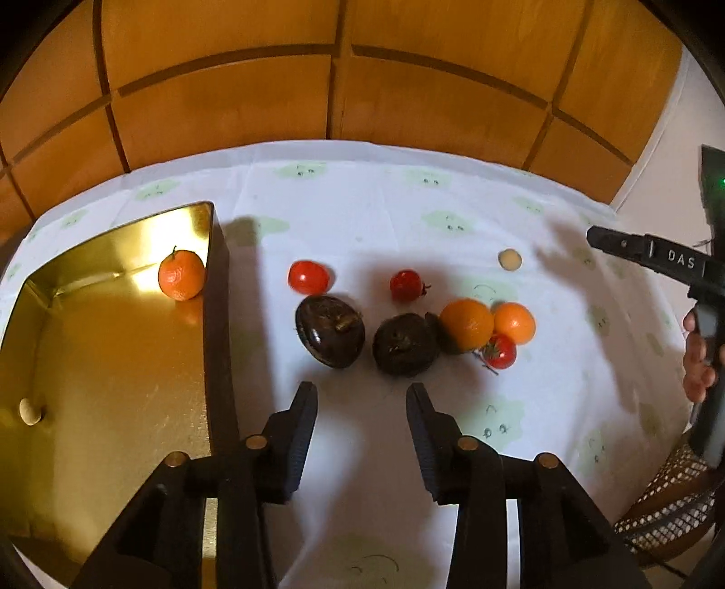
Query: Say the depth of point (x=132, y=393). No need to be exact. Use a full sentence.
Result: Point (x=132, y=393) lies at roughly 0.15 m from the camera.
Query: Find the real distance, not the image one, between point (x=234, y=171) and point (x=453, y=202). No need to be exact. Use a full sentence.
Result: The direct distance between point (x=234, y=171) and point (x=453, y=202) works out to 0.29 m.
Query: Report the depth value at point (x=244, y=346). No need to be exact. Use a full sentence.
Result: Relative to the camera, point (x=244, y=346) sits at a depth of 0.18 m.
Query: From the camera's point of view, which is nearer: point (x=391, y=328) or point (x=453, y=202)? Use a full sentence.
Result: In the comparison between point (x=391, y=328) and point (x=453, y=202), the closer to the camera is point (x=391, y=328).
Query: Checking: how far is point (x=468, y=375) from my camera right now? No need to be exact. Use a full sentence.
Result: The camera depth at point (x=468, y=375) is 0.19 m.
